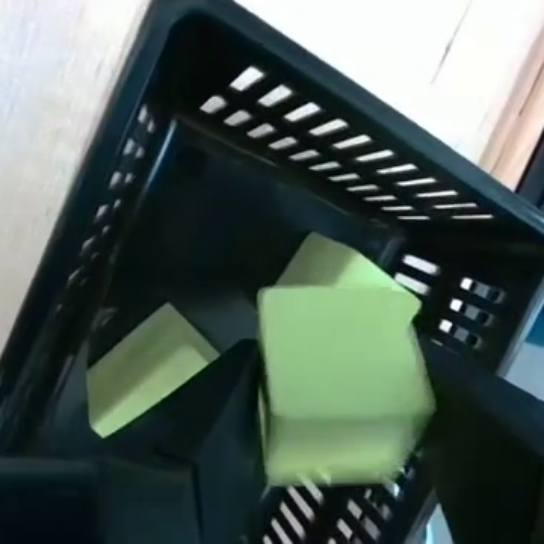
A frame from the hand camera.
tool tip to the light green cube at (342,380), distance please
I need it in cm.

2.2 cm in a straight line.

